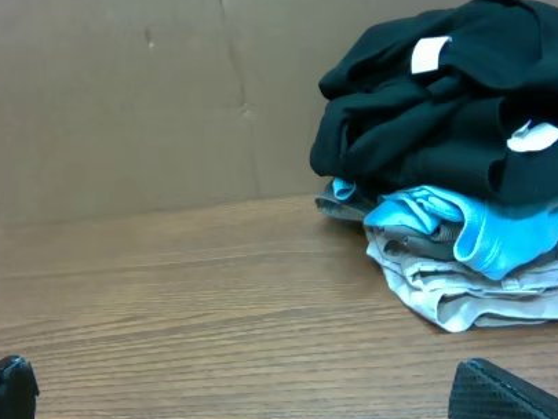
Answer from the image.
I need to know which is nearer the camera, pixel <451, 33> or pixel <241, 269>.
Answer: pixel <451, 33>
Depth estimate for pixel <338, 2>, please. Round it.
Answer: 52 centimetres
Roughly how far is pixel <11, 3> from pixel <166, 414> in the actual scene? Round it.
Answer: 53 centimetres
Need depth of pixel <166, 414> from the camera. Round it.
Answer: 32 centimetres
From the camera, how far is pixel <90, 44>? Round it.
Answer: 56 centimetres
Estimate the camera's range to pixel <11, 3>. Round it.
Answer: 54 centimetres
